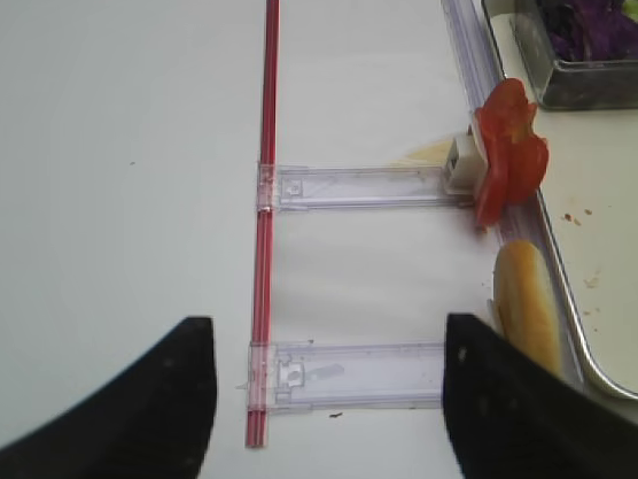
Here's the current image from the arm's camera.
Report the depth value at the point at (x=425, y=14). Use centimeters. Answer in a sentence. The range from the camera to the point at (x=425, y=14) is 41.7 cm.
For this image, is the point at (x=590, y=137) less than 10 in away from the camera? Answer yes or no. No.
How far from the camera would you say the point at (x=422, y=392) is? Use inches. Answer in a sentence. The camera is separated from the point at (x=422, y=392) by 11.0 in.
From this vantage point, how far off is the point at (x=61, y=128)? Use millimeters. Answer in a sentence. The distance between the lens and the point at (x=61, y=128) is 357 mm.
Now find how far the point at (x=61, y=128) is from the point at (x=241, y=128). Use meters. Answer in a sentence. The straight-line distance between the point at (x=241, y=128) and the point at (x=61, y=128) is 0.112 m.
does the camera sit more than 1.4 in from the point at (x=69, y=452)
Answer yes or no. Yes.
